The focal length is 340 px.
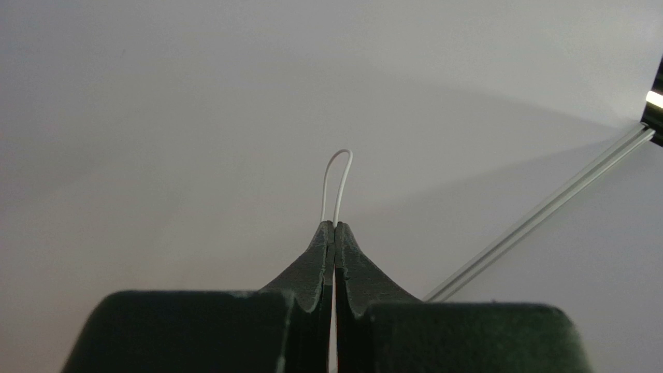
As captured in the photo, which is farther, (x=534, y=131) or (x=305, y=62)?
(x=534, y=131)

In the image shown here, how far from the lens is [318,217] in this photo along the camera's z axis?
0.38 meters

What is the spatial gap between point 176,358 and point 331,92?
0.26 meters

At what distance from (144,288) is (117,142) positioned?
16.7 cm

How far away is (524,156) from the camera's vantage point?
1.778ft

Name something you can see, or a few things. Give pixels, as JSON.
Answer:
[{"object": "white cable", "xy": [346, 170]}]

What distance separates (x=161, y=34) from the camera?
190mm

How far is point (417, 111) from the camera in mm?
343

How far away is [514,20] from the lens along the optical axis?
1.061 feet

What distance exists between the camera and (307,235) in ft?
1.29

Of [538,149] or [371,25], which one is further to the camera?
[538,149]

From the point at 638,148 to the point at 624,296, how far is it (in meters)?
0.31

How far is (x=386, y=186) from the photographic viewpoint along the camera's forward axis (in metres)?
0.41

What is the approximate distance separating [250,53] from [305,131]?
83mm

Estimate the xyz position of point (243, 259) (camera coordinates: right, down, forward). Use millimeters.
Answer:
(-100, 76, 364)

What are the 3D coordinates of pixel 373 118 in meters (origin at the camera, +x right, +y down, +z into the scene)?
(0.035, -0.067, 0.318)

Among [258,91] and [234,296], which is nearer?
[234,296]

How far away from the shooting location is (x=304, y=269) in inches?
3.63
